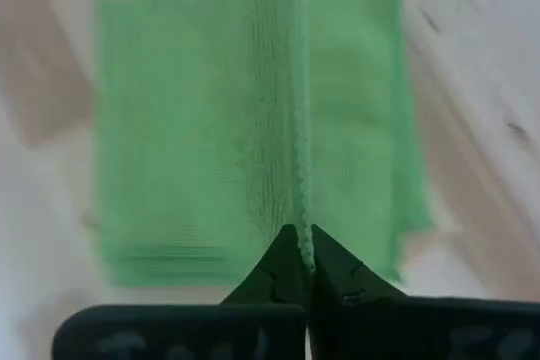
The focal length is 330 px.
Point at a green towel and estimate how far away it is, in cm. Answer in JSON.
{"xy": [213, 141], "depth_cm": 17.2}
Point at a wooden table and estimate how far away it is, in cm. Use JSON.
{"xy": [502, 131], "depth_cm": 17.5}
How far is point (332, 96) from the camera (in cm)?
17.4
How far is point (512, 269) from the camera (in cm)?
16.7
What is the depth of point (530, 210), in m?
0.171
